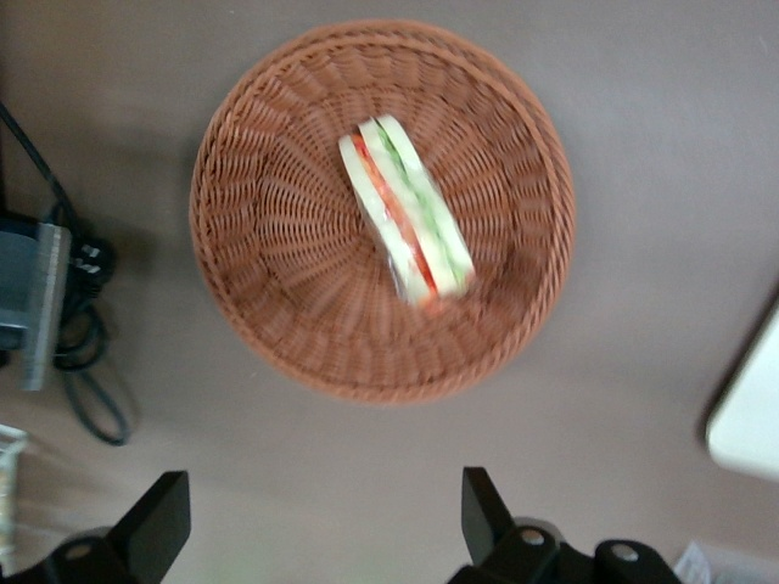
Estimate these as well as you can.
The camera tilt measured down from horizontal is 71°.
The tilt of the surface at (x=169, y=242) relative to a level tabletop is 0°.
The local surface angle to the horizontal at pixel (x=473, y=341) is 52°.
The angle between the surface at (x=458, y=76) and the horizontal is 66°.
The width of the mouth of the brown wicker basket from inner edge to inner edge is 27.4 cm.
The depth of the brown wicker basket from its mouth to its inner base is 4.5 cm.
